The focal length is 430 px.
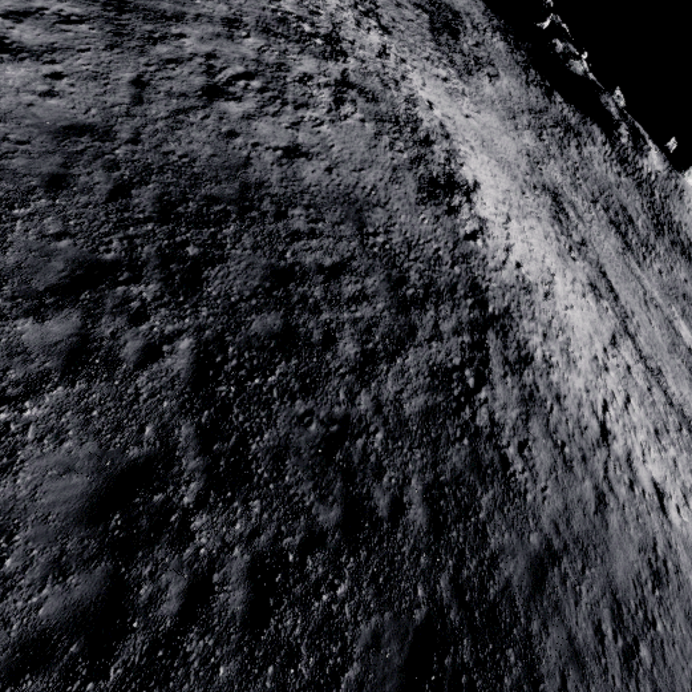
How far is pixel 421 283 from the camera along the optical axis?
14.1 meters

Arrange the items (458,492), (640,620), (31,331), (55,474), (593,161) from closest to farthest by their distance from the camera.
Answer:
1. (55,474)
2. (31,331)
3. (458,492)
4. (640,620)
5. (593,161)

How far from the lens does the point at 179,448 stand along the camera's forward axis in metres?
7.46

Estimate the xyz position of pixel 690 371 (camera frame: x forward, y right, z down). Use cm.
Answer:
(3682, 2920, 202)

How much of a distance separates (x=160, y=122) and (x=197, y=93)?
2239 mm

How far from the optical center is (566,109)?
62721mm

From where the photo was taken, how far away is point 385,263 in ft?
44.2

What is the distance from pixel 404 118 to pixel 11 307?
20.4 m

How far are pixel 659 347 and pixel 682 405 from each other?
26.4 ft

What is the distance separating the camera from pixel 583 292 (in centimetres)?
2697

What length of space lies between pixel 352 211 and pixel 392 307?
3810 millimetres

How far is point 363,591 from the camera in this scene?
785 cm

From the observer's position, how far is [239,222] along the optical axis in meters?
10.9

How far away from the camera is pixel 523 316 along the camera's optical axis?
17.5 m

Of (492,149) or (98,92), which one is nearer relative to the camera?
(98,92)

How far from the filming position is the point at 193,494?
7202 mm

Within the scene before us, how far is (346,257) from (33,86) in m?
8.58

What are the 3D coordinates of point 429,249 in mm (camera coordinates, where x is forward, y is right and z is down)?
(15726, 3108, -3658)

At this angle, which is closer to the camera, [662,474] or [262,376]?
[262,376]

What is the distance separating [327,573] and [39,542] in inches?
175

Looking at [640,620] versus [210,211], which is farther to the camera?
[640,620]

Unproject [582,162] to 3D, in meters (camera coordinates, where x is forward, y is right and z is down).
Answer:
(53.97, 30.35, -23.70)

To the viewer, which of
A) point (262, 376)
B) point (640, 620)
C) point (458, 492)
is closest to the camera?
point (262, 376)
